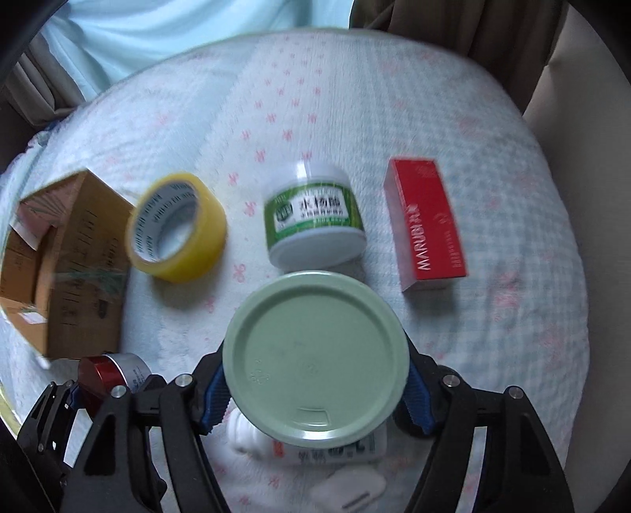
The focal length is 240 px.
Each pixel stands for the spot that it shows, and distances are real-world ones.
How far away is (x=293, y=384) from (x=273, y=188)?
0.12m

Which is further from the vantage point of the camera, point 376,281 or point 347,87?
point 347,87

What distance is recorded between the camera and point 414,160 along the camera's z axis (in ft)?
0.58

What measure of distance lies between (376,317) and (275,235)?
0.09 m

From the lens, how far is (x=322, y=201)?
0.14 m

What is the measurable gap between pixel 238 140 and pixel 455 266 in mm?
255

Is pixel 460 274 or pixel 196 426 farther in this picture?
pixel 460 274

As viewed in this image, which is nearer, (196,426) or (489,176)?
(196,426)

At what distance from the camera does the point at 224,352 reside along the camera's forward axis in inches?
3.37

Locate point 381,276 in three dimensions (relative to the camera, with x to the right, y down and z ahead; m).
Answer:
(0.054, 0.005, 0.193)

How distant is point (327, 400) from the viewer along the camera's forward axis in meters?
0.08

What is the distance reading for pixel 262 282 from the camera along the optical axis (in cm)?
19.8

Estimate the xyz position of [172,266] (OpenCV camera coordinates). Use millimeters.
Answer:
(-113, -3, 168)

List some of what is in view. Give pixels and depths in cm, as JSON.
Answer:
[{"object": "green jar", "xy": [316, 365], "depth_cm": 8.4}]

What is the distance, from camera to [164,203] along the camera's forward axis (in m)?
0.20

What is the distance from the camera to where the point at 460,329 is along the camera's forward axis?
174mm

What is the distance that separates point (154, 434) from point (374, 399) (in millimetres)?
236

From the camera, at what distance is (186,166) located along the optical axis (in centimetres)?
23.6
